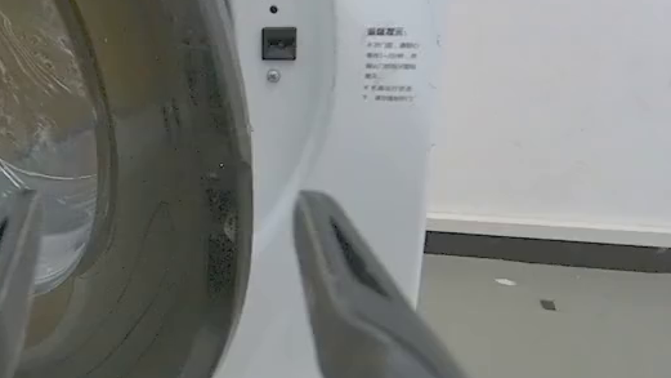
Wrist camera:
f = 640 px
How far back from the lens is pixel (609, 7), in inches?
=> Roughly 35.6in.
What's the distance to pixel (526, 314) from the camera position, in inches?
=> I'd say 38.6in.
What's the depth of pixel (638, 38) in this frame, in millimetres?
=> About 922mm from the camera.
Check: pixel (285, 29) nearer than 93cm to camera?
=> yes
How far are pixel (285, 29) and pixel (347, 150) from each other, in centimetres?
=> ~8.9cm
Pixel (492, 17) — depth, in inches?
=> Depth: 35.9in.
